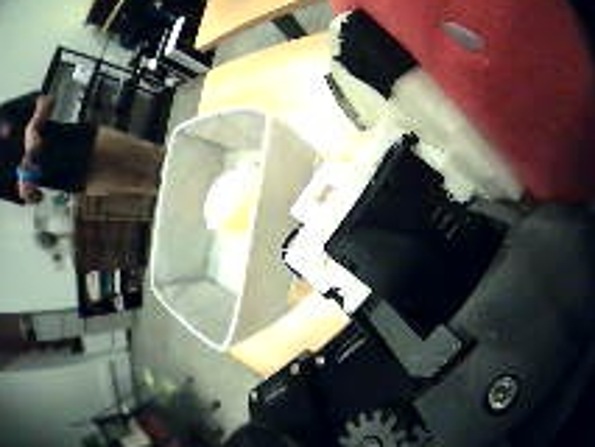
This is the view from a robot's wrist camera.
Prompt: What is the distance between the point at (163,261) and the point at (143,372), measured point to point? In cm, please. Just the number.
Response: 342.3

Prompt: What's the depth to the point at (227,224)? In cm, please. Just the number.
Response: 35.4

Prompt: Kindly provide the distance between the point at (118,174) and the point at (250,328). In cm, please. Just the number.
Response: 115.4

